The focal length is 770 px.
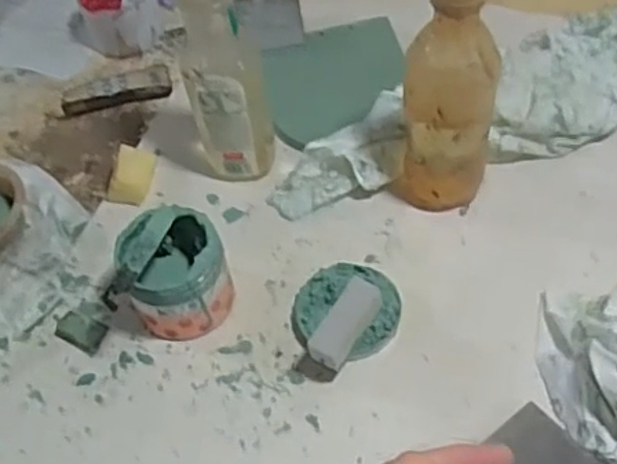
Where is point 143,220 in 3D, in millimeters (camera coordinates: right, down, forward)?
(-129, -7, 615)

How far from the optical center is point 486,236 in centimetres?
66.5

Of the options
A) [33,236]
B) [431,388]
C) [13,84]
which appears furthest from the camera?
[13,84]

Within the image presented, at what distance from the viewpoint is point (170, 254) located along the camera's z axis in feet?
2.159

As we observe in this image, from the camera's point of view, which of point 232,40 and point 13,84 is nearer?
point 232,40

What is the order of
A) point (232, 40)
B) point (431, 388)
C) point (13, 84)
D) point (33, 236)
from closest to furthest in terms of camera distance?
point (431, 388) < point (232, 40) < point (33, 236) < point (13, 84)

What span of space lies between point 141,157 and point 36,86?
0.212 m

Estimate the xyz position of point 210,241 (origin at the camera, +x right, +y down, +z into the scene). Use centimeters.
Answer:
(-7.5, 0.9, 59.8)

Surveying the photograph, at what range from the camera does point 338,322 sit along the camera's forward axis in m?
0.580

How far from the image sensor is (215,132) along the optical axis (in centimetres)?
68.0

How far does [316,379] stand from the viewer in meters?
0.596

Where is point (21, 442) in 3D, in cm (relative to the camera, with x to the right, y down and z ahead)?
(-21.8, 16.1, 58.1)

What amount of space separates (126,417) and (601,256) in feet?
1.339

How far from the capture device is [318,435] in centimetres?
56.5

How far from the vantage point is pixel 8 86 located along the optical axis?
0.882m

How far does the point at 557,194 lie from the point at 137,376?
396 millimetres

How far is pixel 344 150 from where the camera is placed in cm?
69.3

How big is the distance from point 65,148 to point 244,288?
0.287 metres

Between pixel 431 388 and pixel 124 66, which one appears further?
pixel 124 66

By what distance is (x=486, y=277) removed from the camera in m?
0.638

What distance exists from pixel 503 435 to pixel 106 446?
0.967ft

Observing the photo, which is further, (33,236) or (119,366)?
(33,236)

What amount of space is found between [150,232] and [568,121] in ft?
1.231
